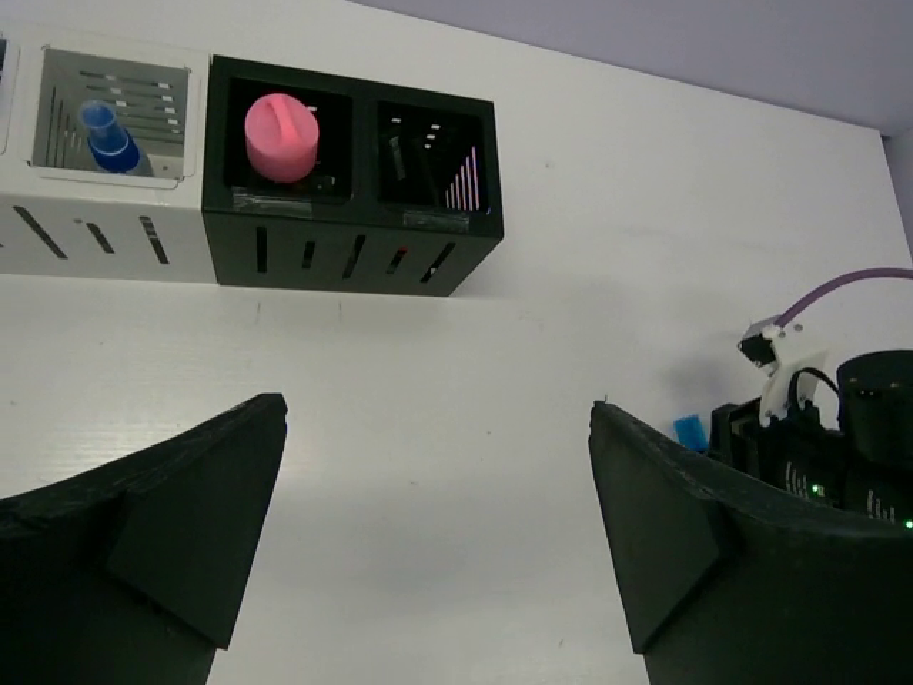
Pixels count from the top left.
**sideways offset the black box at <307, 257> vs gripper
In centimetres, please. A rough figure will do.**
Left 10 centimetres

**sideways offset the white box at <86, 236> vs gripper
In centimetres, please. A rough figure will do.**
Left 22 centimetres

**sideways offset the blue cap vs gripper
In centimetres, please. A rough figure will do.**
Left 18 centimetres

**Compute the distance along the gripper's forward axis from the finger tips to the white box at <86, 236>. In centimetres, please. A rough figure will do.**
19 centimetres

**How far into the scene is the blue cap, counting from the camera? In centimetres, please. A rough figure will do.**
30 centimetres

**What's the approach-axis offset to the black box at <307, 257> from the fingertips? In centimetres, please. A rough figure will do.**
22 centimetres

